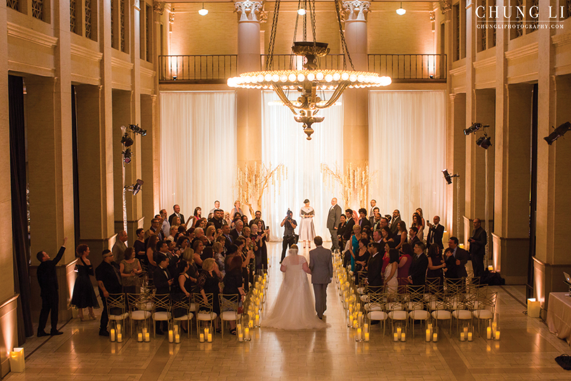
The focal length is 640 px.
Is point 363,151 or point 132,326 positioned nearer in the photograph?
point 132,326

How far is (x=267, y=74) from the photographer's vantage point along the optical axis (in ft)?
33.4

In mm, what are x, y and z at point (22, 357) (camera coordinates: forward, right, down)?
(8680, -3587, 2280)

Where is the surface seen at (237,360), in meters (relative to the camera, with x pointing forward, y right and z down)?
(9.04, -0.68, 2.41)

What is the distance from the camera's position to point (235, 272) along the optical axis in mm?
9969

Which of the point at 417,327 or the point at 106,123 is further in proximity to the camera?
the point at 106,123

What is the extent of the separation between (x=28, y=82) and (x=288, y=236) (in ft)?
22.8

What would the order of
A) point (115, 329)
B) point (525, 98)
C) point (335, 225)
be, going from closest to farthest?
1. point (115, 329)
2. point (525, 98)
3. point (335, 225)

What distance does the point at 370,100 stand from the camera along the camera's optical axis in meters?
18.9

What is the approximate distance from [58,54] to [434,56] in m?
12.9

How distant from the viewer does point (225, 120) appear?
19.1m

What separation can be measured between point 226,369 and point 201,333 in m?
1.32

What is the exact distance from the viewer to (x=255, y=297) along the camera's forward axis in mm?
11570

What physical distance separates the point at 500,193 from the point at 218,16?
11312 millimetres

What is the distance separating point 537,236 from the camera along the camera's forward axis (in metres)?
11.4

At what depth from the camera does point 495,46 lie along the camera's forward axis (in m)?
14.6

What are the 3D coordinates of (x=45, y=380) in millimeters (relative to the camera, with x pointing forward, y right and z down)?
(8305, -3134, 2480)

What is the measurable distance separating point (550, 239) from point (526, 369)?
302 cm

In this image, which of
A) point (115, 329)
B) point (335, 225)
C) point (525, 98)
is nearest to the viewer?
point (115, 329)

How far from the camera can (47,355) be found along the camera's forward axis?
9.27m

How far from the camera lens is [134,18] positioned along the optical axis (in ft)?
53.1

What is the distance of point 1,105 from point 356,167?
11.9 m

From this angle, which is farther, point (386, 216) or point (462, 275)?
point (386, 216)
